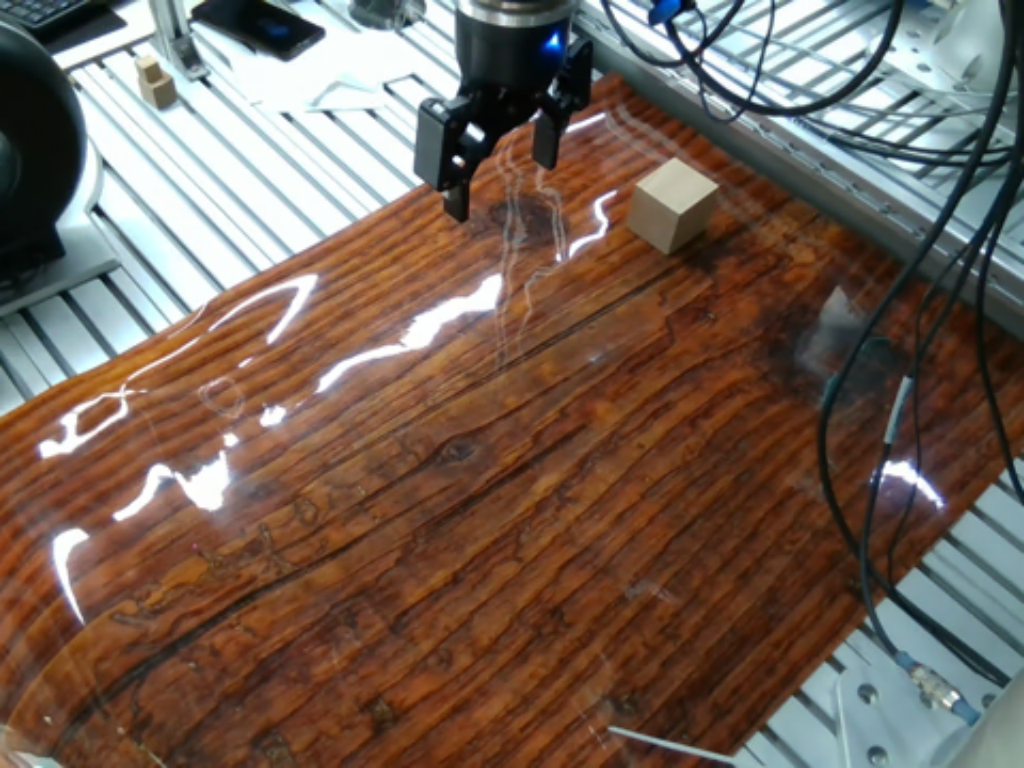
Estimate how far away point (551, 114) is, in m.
0.703
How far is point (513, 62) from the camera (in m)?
0.622
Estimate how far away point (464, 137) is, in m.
0.680
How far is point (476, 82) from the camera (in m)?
0.641
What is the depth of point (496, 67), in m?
0.626
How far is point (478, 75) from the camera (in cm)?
63.7
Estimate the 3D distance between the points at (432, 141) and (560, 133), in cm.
12.6
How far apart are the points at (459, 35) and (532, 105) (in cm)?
8.4
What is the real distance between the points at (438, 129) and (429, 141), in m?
0.015
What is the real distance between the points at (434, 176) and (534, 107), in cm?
9.1
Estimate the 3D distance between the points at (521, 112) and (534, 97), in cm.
1.7
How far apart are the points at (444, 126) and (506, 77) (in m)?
0.050
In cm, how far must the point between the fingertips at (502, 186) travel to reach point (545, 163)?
4.3
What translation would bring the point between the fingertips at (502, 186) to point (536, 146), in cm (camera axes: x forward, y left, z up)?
1.3, -2.7, 3.4
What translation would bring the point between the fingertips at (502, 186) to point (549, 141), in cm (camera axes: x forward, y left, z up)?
-0.2, -3.5, 3.3
